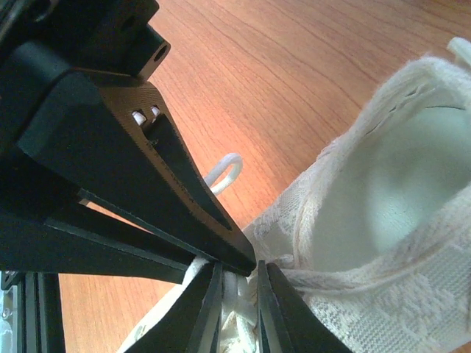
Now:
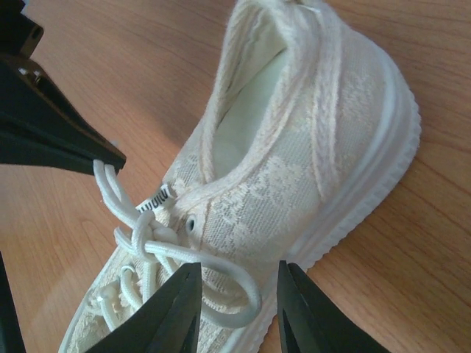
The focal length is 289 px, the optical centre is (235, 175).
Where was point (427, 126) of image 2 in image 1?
out of view
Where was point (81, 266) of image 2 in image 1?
hidden
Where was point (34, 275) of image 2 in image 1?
hidden
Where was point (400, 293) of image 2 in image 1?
out of view
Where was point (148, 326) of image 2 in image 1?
on the gripper
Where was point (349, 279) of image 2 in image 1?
out of view
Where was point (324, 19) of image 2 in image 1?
out of view
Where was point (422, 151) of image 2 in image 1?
out of view
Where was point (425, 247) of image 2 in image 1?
out of view
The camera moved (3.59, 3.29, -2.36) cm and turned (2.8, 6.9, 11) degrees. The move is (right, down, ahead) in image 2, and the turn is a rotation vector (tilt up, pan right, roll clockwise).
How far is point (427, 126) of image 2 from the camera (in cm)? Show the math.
Same point in image 1: out of view, so can't triangulate
Depth by eye ~ 13.0 cm
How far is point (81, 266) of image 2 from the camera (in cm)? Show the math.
Same point in image 1: hidden, so can't triangulate
Depth by eye ~ 24.5 cm
